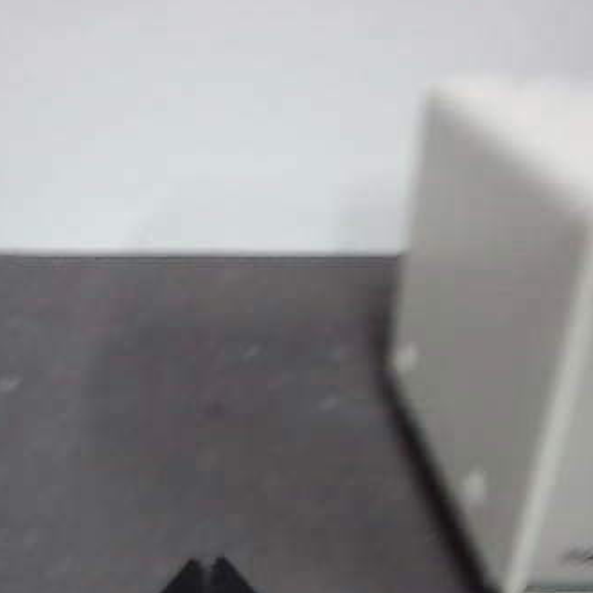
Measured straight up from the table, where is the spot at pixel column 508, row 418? 10.3 centimetres
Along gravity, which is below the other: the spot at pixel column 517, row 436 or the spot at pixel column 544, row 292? the spot at pixel column 517, row 436
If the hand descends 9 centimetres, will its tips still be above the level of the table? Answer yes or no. yes
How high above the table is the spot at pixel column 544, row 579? 3.8 centimetres
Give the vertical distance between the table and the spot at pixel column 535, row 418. 11.6 centimetres
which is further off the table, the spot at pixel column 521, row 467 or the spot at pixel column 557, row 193 the spot at pixel column 557, row 193
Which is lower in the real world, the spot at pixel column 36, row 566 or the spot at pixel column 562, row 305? the spot at pixel column 36, row 566
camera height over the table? 27.9 centimetres
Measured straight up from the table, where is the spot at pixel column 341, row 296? 0.0 centimetres
